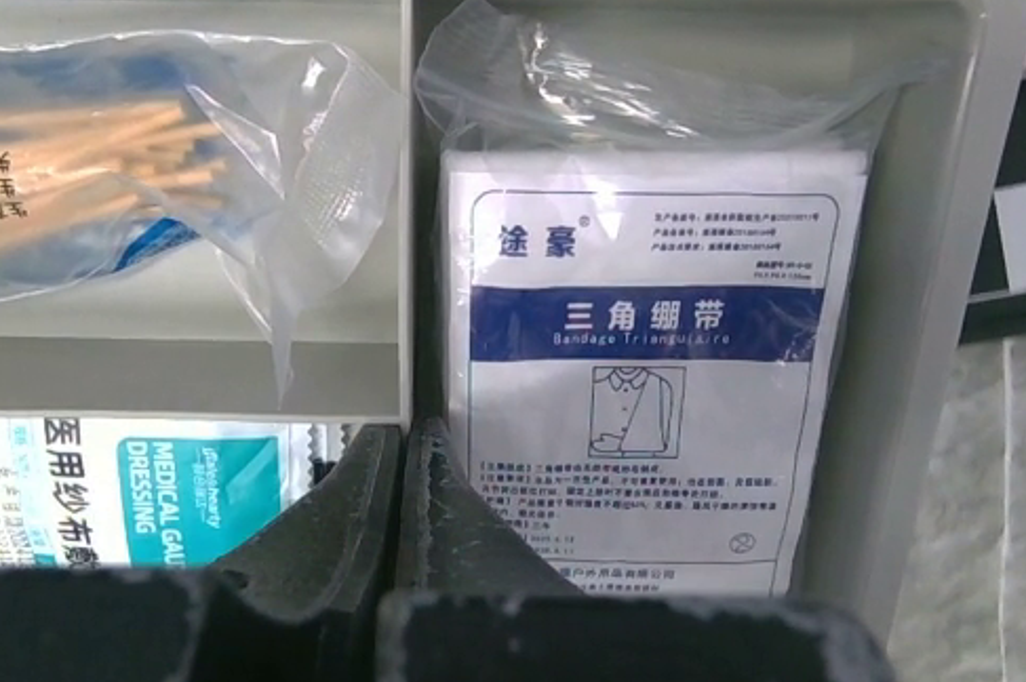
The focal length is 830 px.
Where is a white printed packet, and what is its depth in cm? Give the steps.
Position in the image: (647, 304)
Opposite edges: (447, 372), (829, 372)
Apparent span = 829 - 447 = 382 px
Real span: about 6.6 cm
Distance = focal length * real span / apparent span = 830 * 6.6 / 382 = 14.3 cm
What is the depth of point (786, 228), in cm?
13.3
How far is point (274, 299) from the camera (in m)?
0.16
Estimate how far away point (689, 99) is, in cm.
14.0
